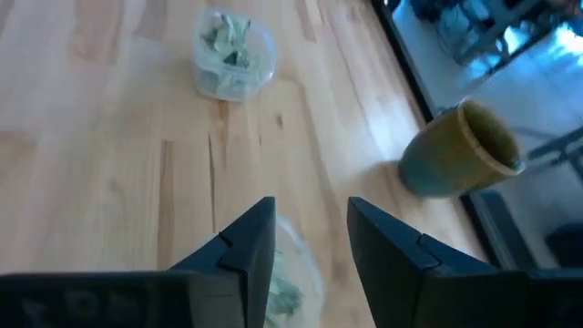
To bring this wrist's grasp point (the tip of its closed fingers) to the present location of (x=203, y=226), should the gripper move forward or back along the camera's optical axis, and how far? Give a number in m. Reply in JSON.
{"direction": "forward", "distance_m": 0.138}

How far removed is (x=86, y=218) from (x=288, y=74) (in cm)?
28.0

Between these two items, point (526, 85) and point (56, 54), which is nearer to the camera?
point (56, 54)

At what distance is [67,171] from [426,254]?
0.829 feet

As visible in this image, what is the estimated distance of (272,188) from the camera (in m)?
0.296

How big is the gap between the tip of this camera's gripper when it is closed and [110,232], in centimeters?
17.9

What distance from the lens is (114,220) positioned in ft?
0.723

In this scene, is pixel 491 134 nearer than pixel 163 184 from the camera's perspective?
No

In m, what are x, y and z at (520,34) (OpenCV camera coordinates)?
(2.297, -1.278, 2.926)

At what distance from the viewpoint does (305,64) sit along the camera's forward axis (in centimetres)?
42.3

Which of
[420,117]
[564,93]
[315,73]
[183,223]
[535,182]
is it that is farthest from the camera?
[564,93]

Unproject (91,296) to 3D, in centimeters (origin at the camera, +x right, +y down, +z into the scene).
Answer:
(-2.4, 1.6, 3.6)

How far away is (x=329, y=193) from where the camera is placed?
325 mm

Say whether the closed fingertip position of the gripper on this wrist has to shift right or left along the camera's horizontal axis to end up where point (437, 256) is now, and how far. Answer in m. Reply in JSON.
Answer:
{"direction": "right", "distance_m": 0.021}

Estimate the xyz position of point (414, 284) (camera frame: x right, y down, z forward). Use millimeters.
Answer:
(26, 25, 62)

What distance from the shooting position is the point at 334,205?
319 mm

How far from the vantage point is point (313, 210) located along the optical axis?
0.304 meters

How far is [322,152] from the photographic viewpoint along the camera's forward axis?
350mm

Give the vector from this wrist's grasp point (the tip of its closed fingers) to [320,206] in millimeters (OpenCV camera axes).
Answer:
(21, 27, 201)

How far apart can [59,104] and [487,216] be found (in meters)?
0.505

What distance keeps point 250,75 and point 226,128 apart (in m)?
0.060

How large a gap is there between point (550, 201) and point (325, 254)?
9.105 feet

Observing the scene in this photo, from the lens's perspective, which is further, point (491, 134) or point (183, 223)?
point (491, 134)

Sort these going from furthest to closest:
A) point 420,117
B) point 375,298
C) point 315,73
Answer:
point 420,117, point 315,73, point 375,298

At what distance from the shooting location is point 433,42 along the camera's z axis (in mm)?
3045

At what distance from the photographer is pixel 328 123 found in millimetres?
382

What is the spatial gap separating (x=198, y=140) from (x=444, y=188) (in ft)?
0.903
